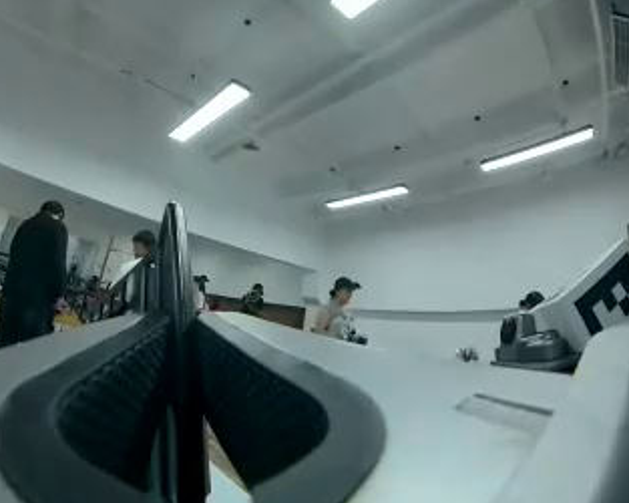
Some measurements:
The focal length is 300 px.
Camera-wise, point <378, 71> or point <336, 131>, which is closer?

point <378, 71>

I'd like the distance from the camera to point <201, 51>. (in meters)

2.5

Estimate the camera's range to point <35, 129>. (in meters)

2.3

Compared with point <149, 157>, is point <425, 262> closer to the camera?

No.

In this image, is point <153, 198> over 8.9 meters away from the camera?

No.

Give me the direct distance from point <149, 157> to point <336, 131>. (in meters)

2.6

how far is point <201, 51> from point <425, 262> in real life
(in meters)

4.5

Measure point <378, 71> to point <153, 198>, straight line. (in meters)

3.2

